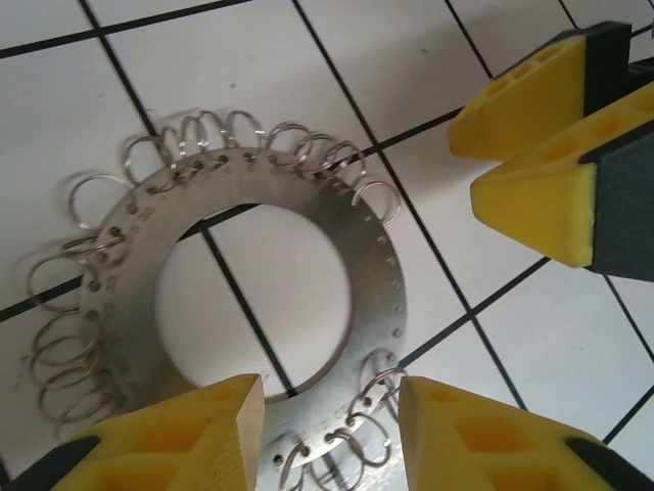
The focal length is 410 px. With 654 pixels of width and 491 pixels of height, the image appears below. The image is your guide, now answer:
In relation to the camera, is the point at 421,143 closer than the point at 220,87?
No

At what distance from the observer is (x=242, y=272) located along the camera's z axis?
0.178 meters

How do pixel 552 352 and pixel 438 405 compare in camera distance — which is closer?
pixel 438 405

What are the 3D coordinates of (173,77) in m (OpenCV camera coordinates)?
(-0.071, -0.079, 0.187)

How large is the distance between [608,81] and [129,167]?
203 millimetres

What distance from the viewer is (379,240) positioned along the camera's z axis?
0.657 ft

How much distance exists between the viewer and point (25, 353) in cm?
14.7

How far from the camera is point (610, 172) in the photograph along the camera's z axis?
0.101 meters

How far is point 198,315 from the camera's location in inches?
6.65

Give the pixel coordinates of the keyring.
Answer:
(378, 307)

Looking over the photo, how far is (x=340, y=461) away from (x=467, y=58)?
9.32 inches

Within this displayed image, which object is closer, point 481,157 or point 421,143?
point 481,157

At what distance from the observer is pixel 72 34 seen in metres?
0.177

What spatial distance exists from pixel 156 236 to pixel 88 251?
0.088ft

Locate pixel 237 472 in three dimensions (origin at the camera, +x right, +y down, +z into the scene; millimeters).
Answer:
(-15, 39, 71)

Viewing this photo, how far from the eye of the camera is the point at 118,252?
163 mm

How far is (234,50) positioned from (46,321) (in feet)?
0.485

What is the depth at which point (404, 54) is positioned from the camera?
233 millimetres
